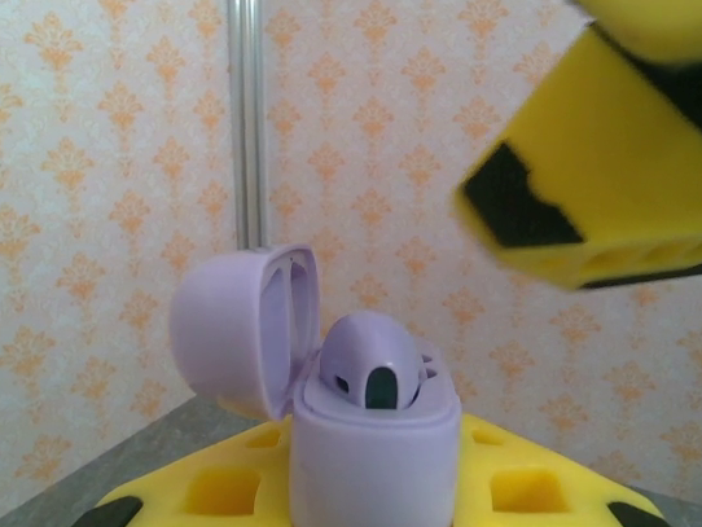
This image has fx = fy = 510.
From where the picture was taken, the spot at pixel [418, 105] is about 65 centimeters away.
Seen from the camera, the spot at pixel [442, 172] lies at a depth of 66 centimeters.
The photo places the spot at pixel [58, 495] at a depth of 56 centimeters.
The Euclidean distance from the spot at pixel [418, 105] to the spot at pixel [58, 495] measures 61 centimeters.
The photo places the spot at pixel [334, 259] at a depth of 76 centimeters.
